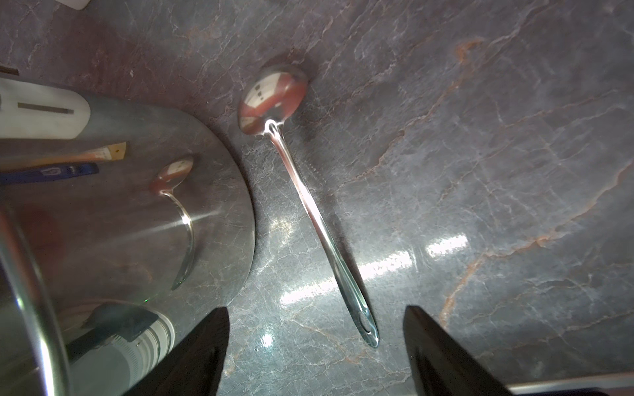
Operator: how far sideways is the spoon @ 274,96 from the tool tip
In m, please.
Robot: My estimate is 0.034 m to the left.
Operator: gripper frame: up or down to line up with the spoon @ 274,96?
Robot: The gripper should go up.
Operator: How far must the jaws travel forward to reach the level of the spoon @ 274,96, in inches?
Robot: 5.3 in ahead.
